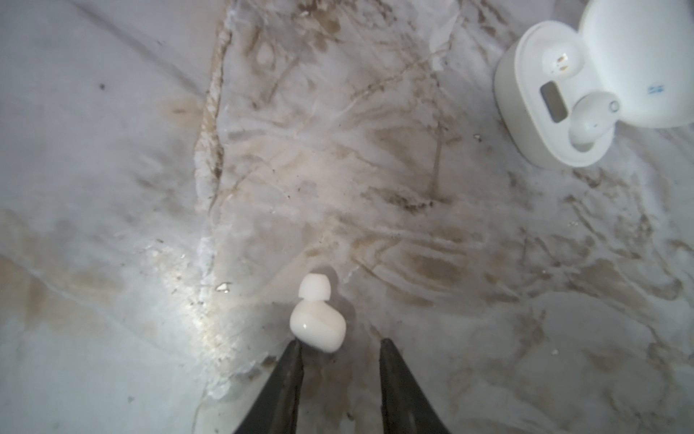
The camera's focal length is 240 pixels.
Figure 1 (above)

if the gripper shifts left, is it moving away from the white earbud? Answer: Yes.
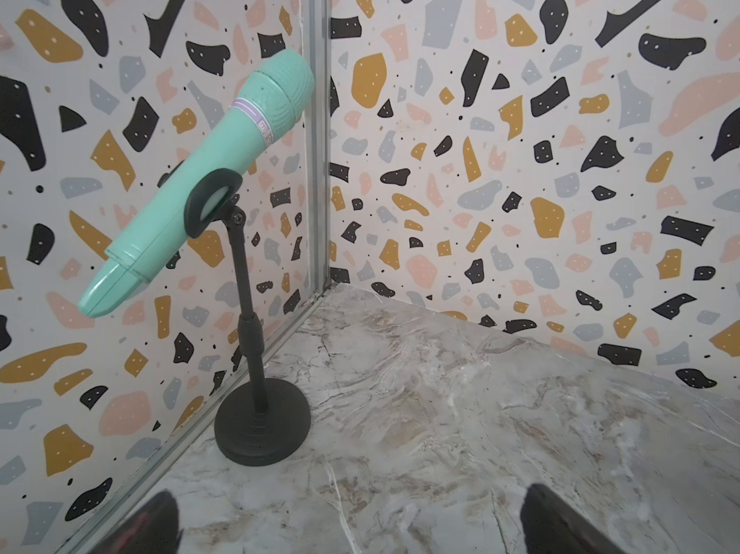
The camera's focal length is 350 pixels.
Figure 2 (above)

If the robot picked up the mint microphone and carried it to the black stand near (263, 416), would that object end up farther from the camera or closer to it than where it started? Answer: farther
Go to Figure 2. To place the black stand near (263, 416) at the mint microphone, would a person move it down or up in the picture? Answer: up
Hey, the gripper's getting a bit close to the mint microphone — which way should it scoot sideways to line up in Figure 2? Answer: left
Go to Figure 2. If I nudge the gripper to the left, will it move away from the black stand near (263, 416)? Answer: No.
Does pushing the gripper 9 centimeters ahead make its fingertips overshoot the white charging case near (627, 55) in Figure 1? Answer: Yes.
